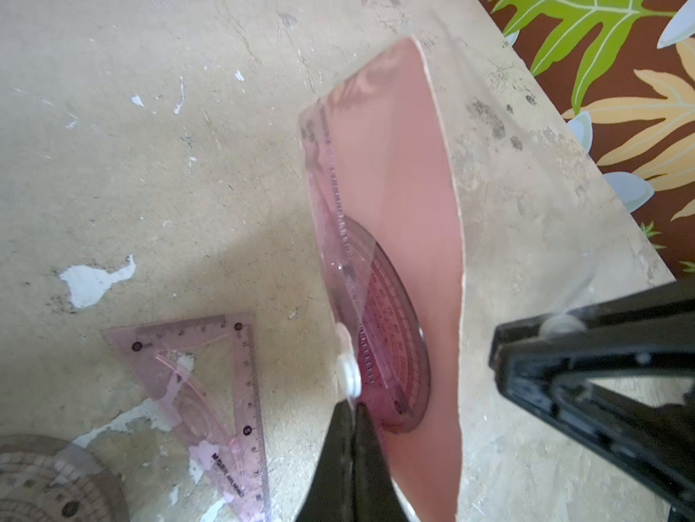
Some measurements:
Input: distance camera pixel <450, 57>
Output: 34.6 cm, roughly.
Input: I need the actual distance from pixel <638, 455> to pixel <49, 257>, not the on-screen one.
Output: Estimated: 23.8 cm.
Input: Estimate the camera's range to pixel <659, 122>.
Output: Somewhere near 38.9 cm.
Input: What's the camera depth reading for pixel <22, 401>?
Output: Pixel <22, 401> sits about 12.7 cm away.
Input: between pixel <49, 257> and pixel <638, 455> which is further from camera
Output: Pixel <49, 257> sits farther back.
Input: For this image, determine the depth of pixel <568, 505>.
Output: It's roughly 21.4 cm from the lens.
